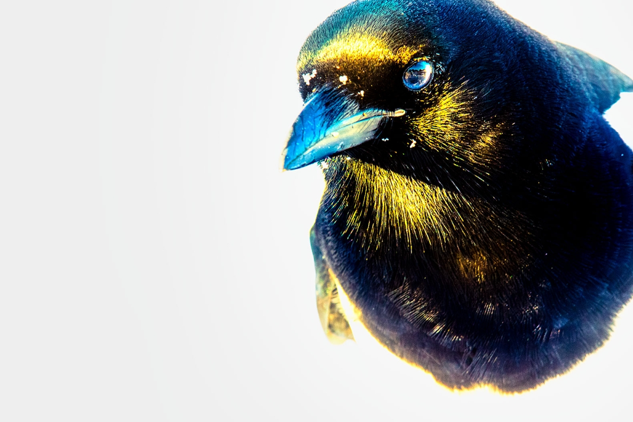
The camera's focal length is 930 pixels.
Give me the range from the camera to the bird. Measure in mm. Just the number.
Answer:
221
What depth would a depth sensor at the camera report for point (442, 77)? Measure in mm. Just the number.
Answer:
212
Check whether the distance from the camera to point (429, 73) exceeds 120 mm.
Answer:
Yep.
Estimate the camera's range to point (395, 279). Measure in mm. Just the number.
Answer:
240
